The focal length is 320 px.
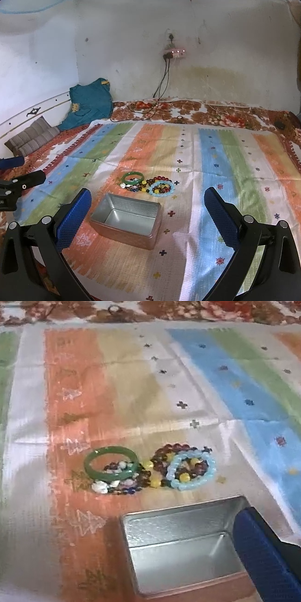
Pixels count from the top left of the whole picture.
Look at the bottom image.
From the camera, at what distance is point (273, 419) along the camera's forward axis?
21.98 inches

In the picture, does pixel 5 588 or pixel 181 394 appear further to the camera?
pixel 181 394

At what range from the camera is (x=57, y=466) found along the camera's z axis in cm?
42.8

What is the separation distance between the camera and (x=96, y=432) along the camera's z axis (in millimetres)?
485

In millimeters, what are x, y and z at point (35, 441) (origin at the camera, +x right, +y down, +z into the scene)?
(-169, -13, 453)

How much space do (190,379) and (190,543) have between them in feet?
1.186

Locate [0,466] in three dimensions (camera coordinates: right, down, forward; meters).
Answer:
(-0.204, 0.023, 0.407)

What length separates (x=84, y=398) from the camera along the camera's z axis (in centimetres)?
54.6

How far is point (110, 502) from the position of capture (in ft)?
1.316

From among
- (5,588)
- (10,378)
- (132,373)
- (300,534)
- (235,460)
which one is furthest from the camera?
(132,373)

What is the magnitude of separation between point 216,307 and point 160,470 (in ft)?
2.319

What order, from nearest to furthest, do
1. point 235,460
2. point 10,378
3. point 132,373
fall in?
point 235,460
point 10,378
point 132,373

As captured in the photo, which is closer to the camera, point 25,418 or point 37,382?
point 25,418

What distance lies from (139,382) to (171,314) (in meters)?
0.397

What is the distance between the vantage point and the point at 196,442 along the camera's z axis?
49.3 centimetres

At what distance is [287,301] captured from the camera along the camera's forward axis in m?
1.021

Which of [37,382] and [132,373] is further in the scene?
[132,373]

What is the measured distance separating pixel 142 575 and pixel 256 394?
0.437 m

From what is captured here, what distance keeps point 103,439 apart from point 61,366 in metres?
0.225

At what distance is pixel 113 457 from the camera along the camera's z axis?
45.5cm

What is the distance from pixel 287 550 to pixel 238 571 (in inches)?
11.08

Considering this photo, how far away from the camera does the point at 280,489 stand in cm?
44.4

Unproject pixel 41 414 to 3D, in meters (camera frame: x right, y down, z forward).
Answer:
(-0.175, -0.058, 0.497)
